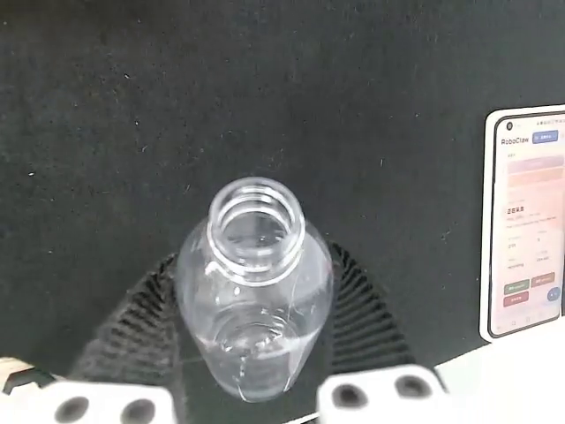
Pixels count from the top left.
Is it the case that the point at (x=63, y=31) is closer to the camera than the point at (x=319, y=214)?
yes
Let me know the depth of the point at (x=360, y=329). Give it in centimeters. No need to be exact. Write numbers in words.
ten centimetres
From where the camera is, is the point at (x=373, y=296) the more distant one compared to the point at (x=294, y=14)?
no
Need depth of the point at (x=19, y=23) from the camera. Give it in centimeters. No need to be exact. Write numbers in words.
seventeen centimetres
For this image, determine the depth of the point at (x=454, y=389). Give it in centimeters. No need to be exact. Write numbers in words.
twenty-eight centimetres
How long would a straight line from the point at (x=373, y=296) to the point at (x=454, y=389) be (centimeters)? No need to be exact. Write numbers in words.
twenty-three centimetres
What is the Euclidean distance between the point at (x=63, y=31) and the point at (x=319, y=214) (centimeters)? No need to be exact. Write numbers in words.
fifteen centimetres
